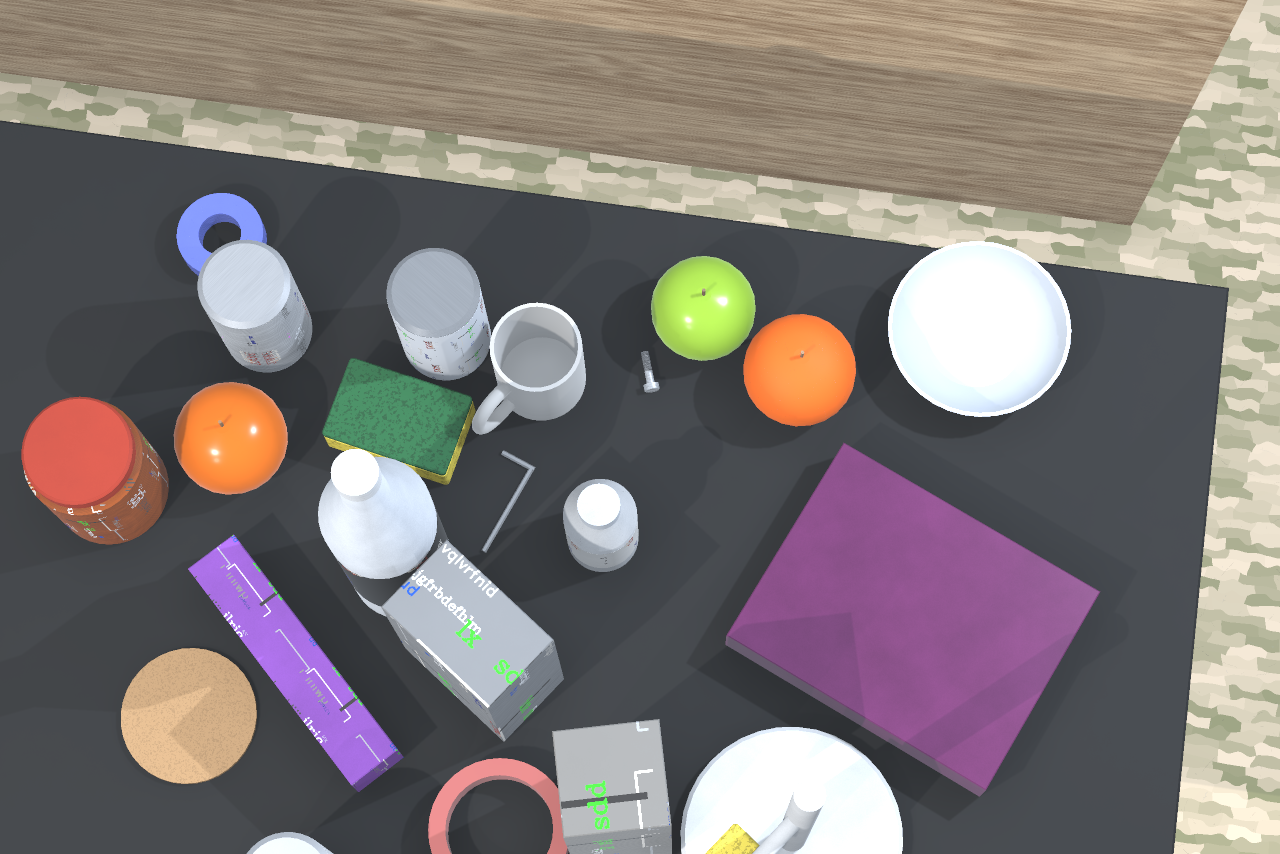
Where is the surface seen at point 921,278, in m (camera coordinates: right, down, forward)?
(0.208, -0.110, 1.963)

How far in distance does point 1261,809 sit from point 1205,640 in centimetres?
17.1

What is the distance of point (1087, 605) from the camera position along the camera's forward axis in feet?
6.183

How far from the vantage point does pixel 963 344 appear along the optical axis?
1972 millimetres

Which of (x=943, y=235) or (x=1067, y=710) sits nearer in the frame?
(x=1067, y=710)

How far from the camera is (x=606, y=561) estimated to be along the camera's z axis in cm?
190.0

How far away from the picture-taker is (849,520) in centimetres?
190.2

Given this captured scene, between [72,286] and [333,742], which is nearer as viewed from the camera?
[333,742]

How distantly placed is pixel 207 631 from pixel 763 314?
0.472 m

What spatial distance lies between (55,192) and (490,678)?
555 mm

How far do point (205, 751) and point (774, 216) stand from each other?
1029mm

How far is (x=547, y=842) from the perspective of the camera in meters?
1.888

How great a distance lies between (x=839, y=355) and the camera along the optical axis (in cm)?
190.5

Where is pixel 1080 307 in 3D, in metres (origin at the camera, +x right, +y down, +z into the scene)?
(0.329, -0.089, 1.982)

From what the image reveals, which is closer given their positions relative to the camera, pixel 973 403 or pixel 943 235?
pixel 973 403

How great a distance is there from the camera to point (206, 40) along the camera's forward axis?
8.490 feet

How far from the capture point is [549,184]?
272.6cm
